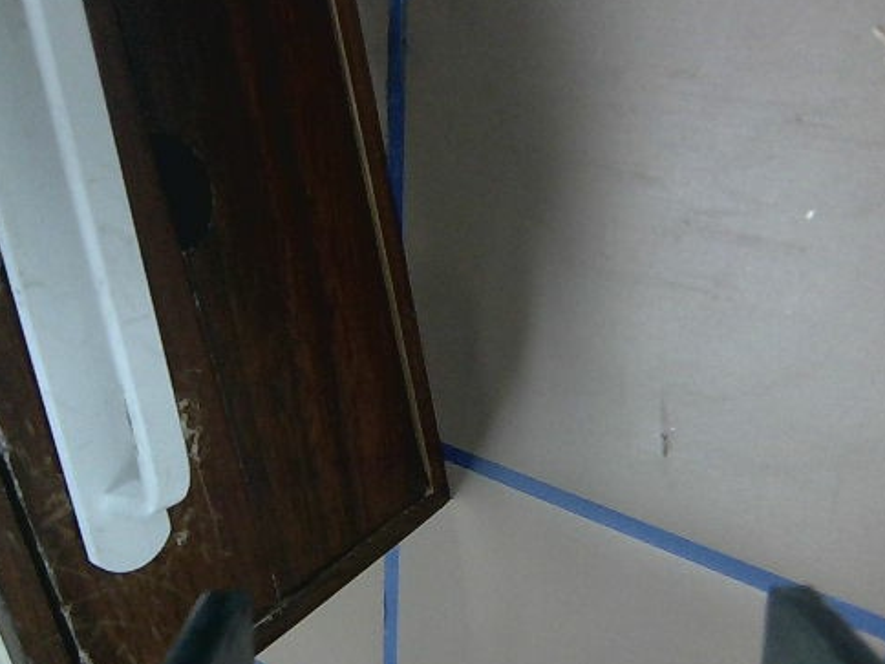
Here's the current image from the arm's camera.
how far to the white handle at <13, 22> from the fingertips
roughly 7.7 in
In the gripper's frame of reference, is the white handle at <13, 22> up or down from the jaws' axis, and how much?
4.7 in up
